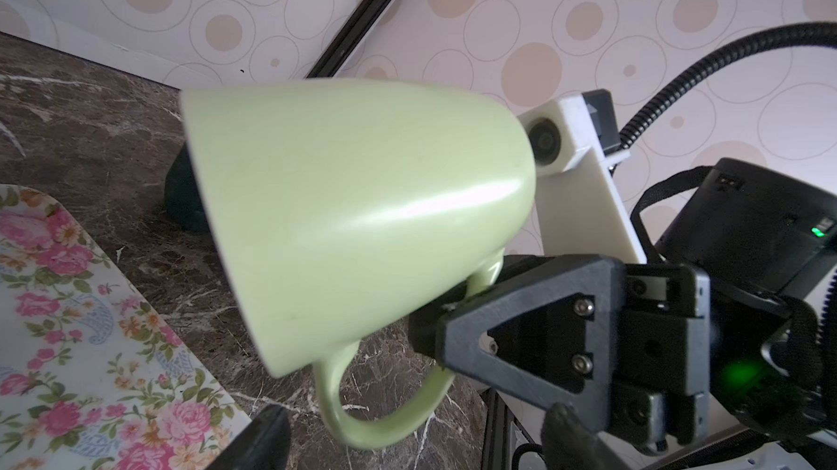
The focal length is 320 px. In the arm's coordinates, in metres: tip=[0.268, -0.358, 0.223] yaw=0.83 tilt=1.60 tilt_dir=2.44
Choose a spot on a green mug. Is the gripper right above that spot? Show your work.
Green mug: at (366, 184)
Going straight down, the gripper lands at: (369, 451)
Offset right in the image ≈ -0.054 m
Offset up in the image ≈ 0.016 m
Image right, in the arm's axes = (cos(yaw), sin(yaw)) = (cos(0.83), sin(0.83)) = (0.675, 0.738)
Image up, in the arm's axes = (-sin(yaw), cos(yaw)) = (-0.738, 0.675)
Move = offset right × image right + offset up × image up = -0.054 × (0.675, 0.738) + 0.016 × (-0.738, 0.675) = (-0.048, -0.029) m
Goal = tip + move = (0.268, -0.358) + (-0.048, -0.029) = (0.220, -0.387) m
Length of the move = √((-0.048)² + (-0.029)²) = 0.056 m
Lined up (within 0.02 m)? 0.056 ≥ 0.02, so no
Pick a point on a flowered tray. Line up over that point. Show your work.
Flowered tray: at (100, 414)
Going straight down, the gripper lands at: (369, 451)
Offset right in the image ≈ -0.075 m
Offset up in the image ≈ 0.073 m
Image right, in the arm's axes = (cos(yaw), sin(yaw)) = (cos(0.83), sin(0.83)) = (0.675, 0.738)
Image up, in the arm's axes = (-sin(yaw), cos(yaw)) = (-0.738, 0.675)
Move = offset right × image right + offset up × image up = -0.075 × (0.675, 0.738) + 0.073 × (-0.738, 0.675) = (-0.104, -0.006) m
Goal = tip + move = (0.268, -0.358) + (-0.104, -0.006) = (0.164, -0.364) m
Length of the move = √((-0.104)² + (-0.006)²) = 0.104 m
Lined up before moving (within 0.02 m)? 0.104 ≥ 0.02, so no
